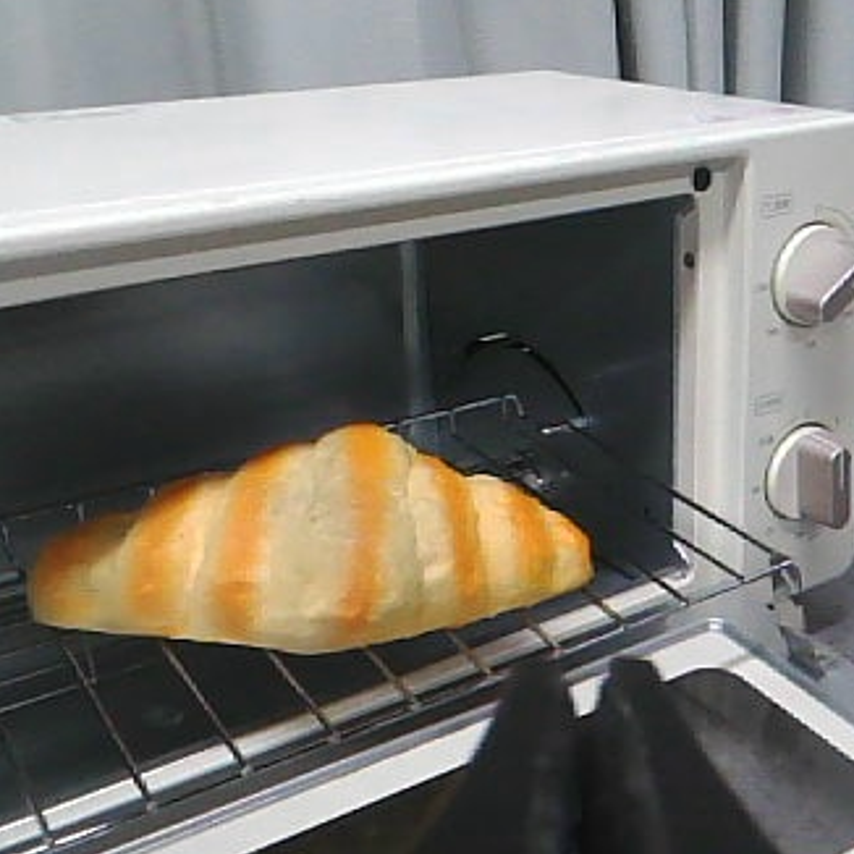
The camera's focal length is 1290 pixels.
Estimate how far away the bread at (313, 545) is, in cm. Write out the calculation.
Real span ≈ 14.6 cm
Opposite edges: (33, 606), (532, 498)
Span in the image = √((532 − 33)² + (606 − 498)²) = 511 px
Distance = focal length × real span / span in the image = 1290 × 14.6 / 511 = 36.9 cm
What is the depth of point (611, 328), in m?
0.479
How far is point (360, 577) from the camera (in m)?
0.351
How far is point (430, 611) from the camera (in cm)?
36.0
